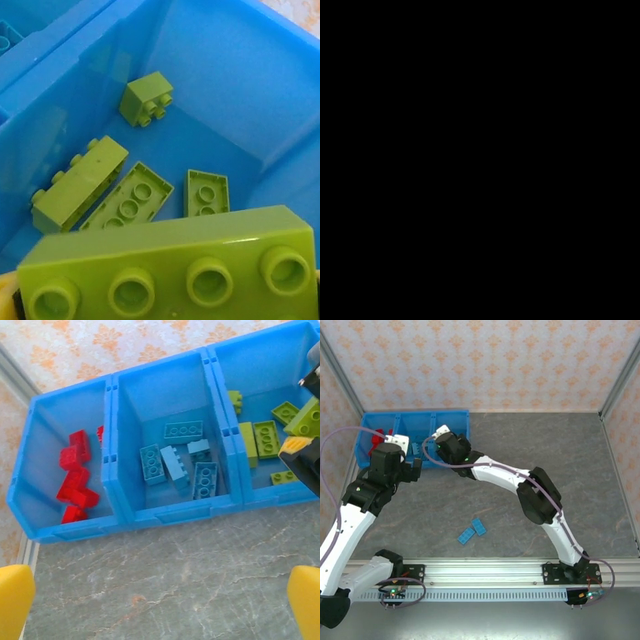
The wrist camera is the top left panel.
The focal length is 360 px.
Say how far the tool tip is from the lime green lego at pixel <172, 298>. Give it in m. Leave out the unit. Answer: 0.020
